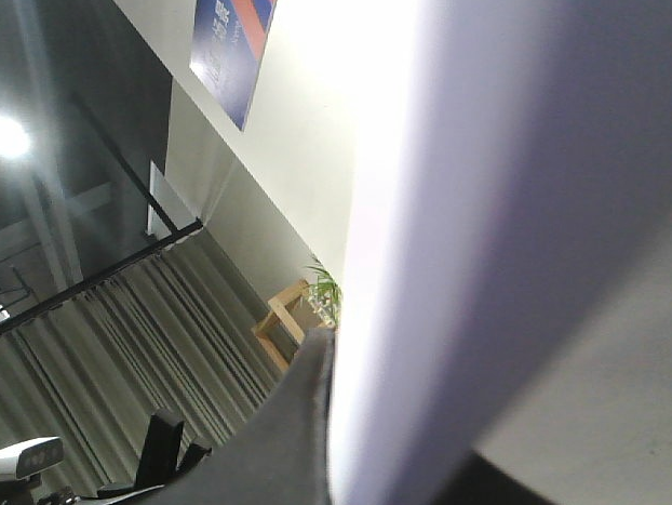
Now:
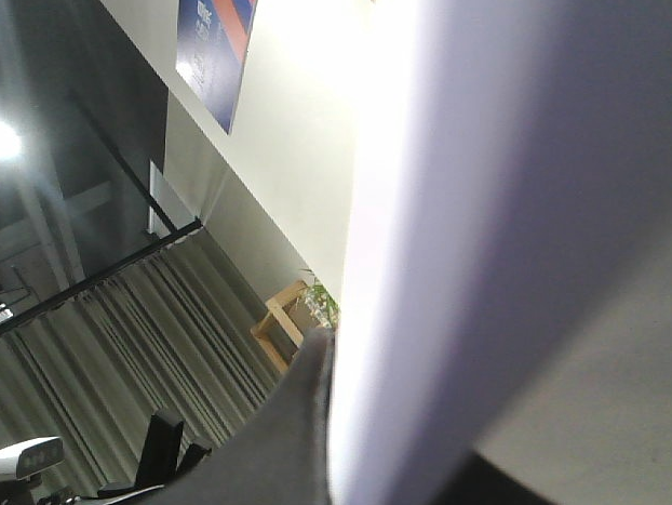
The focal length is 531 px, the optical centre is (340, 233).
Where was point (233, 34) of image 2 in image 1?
[251, 32]
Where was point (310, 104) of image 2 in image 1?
[326, 100]
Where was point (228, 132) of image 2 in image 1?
[241, 129]
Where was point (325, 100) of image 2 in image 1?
[342, 95]
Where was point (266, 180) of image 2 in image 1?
[278, 175]
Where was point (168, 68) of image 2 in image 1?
[181, 67]
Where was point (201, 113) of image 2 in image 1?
[214, 110]
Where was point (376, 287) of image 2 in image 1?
moved
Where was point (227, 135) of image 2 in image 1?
[240, 132]
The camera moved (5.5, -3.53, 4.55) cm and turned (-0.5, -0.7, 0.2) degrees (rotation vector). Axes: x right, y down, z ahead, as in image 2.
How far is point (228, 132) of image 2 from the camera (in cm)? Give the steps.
In image 1: (241, 129)
Lens distortion: small
With the camera's turn undone = (241, 129) rotated by (0.5, 0.7, -0.2) degrees = (247, 125)
Shift in x = 247 - 228 = 19 px
Pixels from centre = 247 - 340 = -93 px
Depth = (focal length * move right - pixels from centre * move ahead) / shift = (531 * 5.5 - (-93) * 4.55) / 19 = (2920.5 - (-423.15)) / 19 = 3343.65 / 19 = 176.0 cm
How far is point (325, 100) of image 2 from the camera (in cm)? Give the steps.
In image 1: (342, 95)
Lens distortion: small
With the camera's turn undone = (342, 95) rotated by (0.5, 0.7, -0.2) degrees = (348, 90)
Shift in x = 348 - 325 = 23 px
Pixels from centre = 348 - 340 = 8 px
Depth = (focal length * move right - pixels from centre * move ahead) / shift = (531 * 5.5 - 8 * 4.55) / 23 = (2920.5 - 36.4) / 23 = 2884.1 / 23 = 125.4 cm
